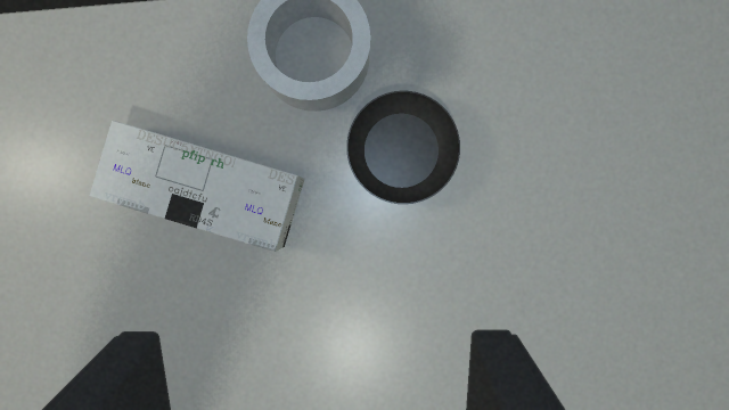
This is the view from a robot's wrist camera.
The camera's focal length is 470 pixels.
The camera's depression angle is 90 degrees.
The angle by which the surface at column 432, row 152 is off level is 1 degree.
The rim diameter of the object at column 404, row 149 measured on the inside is 10.1 cm.
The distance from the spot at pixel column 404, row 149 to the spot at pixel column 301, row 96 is 11.1 cm.
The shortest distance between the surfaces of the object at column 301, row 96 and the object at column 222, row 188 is 6.3 cm.
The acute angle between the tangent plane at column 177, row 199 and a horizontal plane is 0 degrees.
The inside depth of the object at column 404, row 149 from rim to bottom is 2.4 cm.
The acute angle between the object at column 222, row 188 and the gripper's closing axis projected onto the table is 17 degrees.
